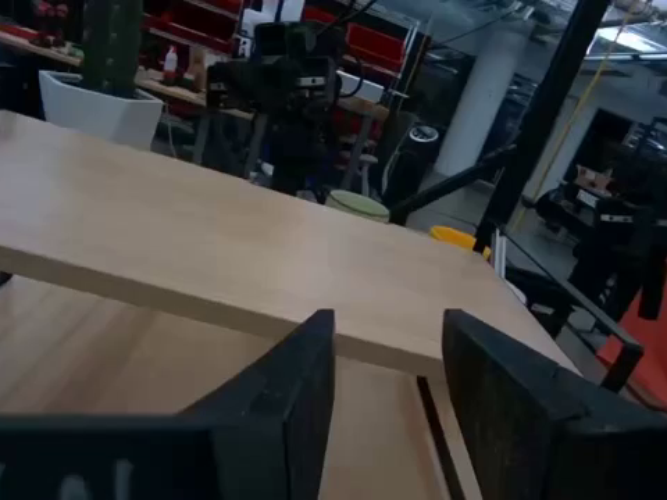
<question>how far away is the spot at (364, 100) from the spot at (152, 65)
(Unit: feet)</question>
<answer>Best guess: 5.0 ft.</answer>
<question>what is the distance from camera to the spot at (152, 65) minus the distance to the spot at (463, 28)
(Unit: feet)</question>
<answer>Around -2.4 ft, I think.</answer>
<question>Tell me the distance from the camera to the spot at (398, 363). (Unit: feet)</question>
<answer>Somewhere near 0.7 ft.</answer>
